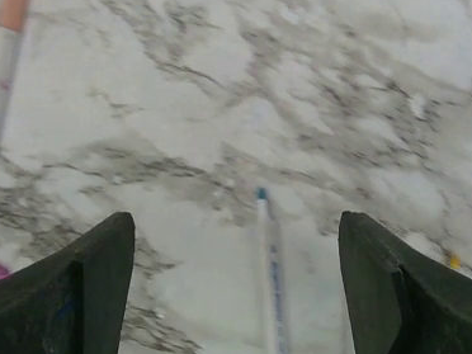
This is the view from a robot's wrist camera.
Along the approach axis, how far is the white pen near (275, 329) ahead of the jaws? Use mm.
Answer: 21
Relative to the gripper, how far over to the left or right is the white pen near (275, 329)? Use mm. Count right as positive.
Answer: 16
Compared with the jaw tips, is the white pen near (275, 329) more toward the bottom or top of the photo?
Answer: bottom
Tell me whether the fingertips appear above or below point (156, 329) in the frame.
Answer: above
